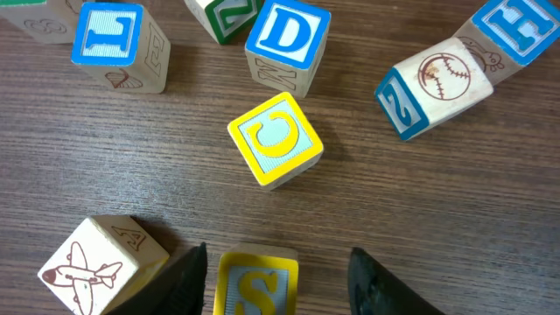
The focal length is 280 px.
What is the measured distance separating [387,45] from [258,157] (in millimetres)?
96

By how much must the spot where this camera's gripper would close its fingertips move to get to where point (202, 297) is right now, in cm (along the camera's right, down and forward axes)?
(-2.4, 1.1, -0.4)

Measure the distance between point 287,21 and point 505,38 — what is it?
3.56 inches

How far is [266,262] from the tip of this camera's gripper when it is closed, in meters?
0.005

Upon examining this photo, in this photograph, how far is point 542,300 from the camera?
0.126 metres

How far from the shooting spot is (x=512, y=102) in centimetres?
14.3

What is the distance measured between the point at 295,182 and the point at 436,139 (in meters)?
0.073

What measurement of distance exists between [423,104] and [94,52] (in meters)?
0.140

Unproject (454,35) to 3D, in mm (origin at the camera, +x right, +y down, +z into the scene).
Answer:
(83, -57, 132)

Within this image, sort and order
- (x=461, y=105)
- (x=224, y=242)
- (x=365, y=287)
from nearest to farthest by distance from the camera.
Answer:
1. (x=365, y=287)
2. (x=461, y=105)
3. (x=224, y=242)

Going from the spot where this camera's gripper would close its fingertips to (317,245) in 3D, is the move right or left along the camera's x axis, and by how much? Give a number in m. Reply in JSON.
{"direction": "right", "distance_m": 0.019}

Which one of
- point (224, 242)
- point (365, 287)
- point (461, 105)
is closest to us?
point (365, 287)

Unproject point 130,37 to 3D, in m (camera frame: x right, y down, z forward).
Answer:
(-0.064, -0.052, 0.123)

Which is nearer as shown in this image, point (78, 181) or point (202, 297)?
point (202, 297)

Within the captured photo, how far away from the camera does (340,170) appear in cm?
14.0

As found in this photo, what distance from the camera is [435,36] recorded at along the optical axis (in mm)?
150

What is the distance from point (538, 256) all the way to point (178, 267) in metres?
0.157

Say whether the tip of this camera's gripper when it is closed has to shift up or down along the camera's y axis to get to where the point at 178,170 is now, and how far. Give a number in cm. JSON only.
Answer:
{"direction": "up", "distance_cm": 2.8}

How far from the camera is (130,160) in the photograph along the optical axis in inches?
5.73

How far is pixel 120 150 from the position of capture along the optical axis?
14.7 centimetres

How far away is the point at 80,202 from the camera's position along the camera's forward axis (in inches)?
5.63

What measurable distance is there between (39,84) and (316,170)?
158 mm

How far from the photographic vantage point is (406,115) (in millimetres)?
126

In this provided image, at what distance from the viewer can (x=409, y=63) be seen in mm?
117

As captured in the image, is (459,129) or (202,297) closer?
(202,297)

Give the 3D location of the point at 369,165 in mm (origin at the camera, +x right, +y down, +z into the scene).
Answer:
(45, 5, 140)

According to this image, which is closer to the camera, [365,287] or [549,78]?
[365,287]
